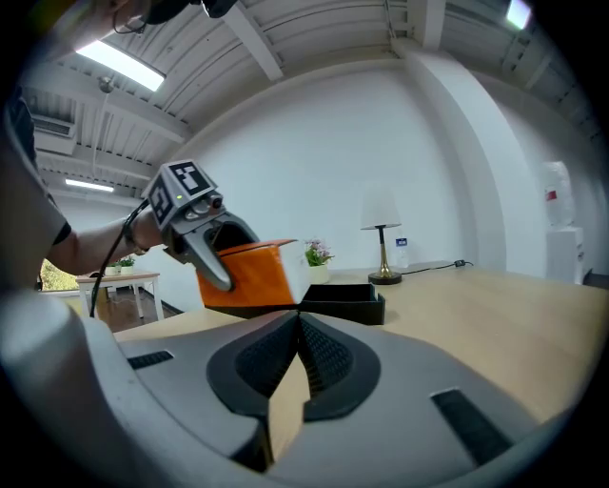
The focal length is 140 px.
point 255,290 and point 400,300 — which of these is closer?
point 255,290

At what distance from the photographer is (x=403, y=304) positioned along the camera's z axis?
28.3cm

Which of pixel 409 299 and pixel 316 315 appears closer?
pixel 316 315

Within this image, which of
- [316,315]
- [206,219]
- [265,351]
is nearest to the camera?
[265,351]

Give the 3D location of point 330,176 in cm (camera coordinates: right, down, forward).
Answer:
(17.1, -43.6, 89.9)

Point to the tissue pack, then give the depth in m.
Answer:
(250,275), 0.159 m

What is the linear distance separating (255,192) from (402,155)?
3.585ft

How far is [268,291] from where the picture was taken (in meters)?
0.157

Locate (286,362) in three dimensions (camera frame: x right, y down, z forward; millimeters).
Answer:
(-12, 83, 82)

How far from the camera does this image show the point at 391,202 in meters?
0.475

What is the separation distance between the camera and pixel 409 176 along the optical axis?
739mm

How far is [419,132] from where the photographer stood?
0.690 metres

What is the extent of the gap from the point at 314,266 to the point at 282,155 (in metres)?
0.911

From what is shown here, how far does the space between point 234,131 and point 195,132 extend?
97.3cm

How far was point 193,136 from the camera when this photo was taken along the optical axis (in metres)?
1.462

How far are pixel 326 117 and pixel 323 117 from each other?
1.21 inches

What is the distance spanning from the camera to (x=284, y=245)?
6.63 inches

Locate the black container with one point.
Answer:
(346, 302)

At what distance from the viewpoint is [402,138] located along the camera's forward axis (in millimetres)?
735
